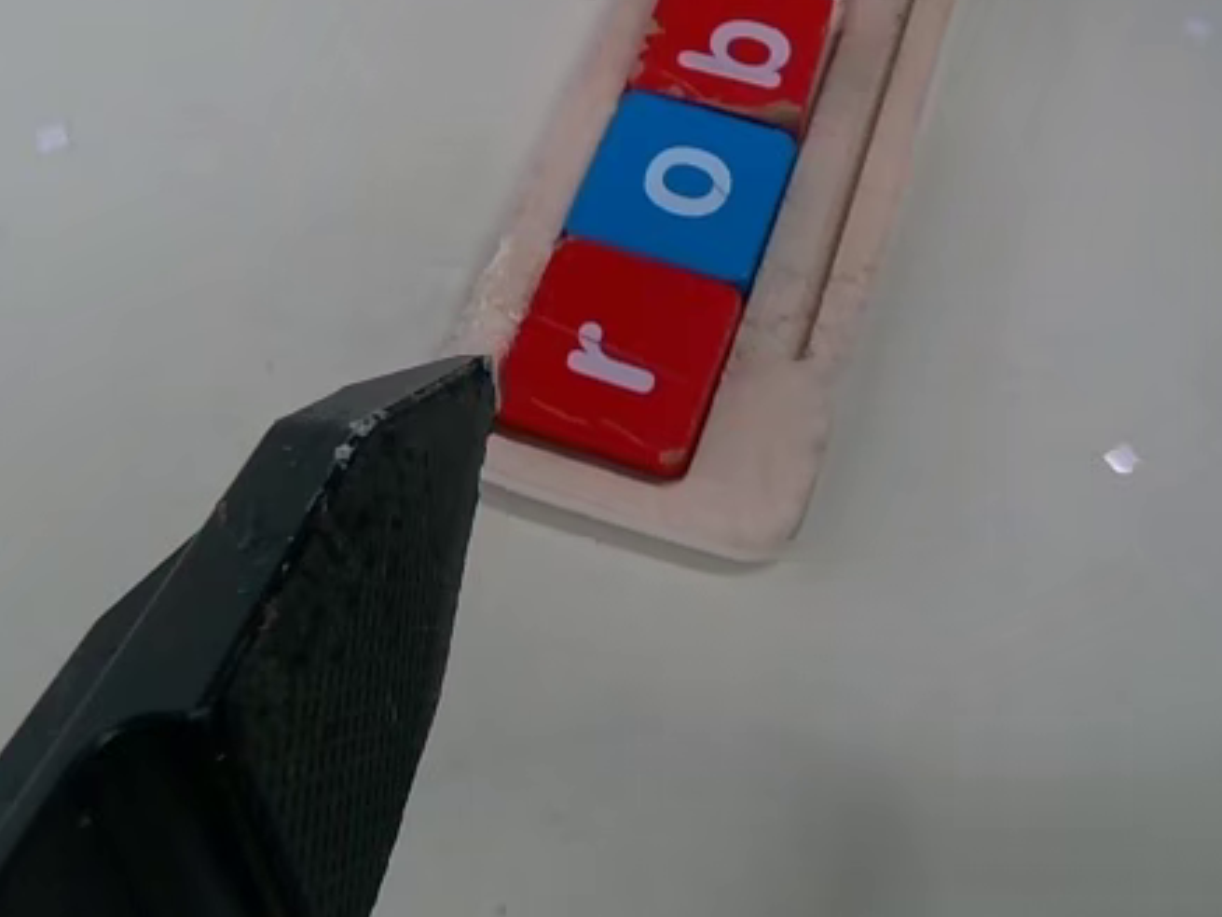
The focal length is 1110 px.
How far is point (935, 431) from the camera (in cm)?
17.8
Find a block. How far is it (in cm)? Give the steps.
Pixel: (683, 185)
Endpoints: (596, 157), (774, 214)
Span in the image = √((774 − 596)² + (214 − 157)²) = 187 px
True span ≈ 3.1 cm
Distance from the camera = focal length × true span ÷ span in the image = 1110 × 3.1 ÷ 187 = 18.4 cm
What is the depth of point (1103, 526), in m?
0.17
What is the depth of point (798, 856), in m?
0.15
